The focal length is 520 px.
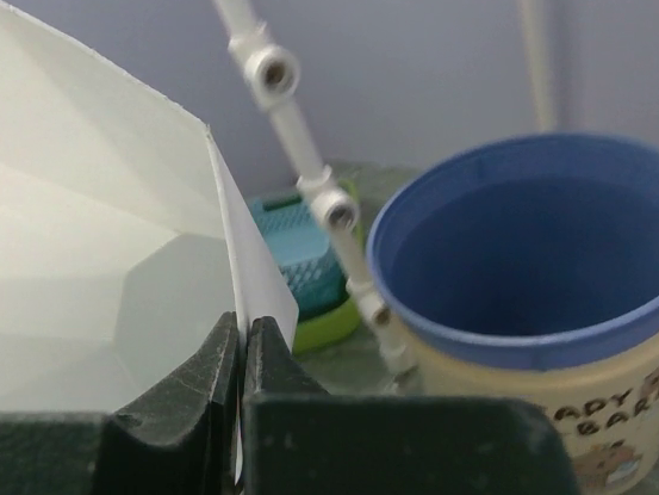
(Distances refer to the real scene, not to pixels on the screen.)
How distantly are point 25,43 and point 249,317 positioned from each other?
119 mm

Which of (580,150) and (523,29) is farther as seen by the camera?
(523,29)

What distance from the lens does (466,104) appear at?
91.3cm

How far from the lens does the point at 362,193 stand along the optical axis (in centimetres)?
107.0

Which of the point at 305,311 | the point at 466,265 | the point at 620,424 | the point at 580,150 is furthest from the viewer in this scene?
the point at 305,311

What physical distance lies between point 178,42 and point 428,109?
1.568 ft

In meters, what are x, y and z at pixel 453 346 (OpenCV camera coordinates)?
(0.085, 0.070, 0.373)

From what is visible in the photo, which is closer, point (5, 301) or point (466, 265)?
point (5, 301)

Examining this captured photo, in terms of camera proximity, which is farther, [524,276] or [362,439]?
[524,276]

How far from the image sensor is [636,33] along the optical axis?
69.0cm

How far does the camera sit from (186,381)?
0.089 metres

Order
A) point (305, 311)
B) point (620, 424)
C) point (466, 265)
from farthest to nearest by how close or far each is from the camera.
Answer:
point (305, 311), point (466, 265), point (620, 424)

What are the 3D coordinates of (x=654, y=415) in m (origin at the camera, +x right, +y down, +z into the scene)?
(0.245, 0.128, 0.416)

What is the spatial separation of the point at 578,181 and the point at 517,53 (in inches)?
15.06

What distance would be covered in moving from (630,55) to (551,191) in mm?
322

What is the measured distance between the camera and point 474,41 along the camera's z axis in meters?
0.830

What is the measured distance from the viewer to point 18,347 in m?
0.236

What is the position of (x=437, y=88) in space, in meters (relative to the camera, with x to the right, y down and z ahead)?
(0.184, -0.275, 0.930)

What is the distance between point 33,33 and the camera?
0.156 meters

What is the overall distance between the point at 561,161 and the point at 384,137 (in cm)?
60.9

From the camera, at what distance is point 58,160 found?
205 mm

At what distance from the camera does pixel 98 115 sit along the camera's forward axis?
0.186 m

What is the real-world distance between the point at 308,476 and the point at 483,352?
13.75 inches
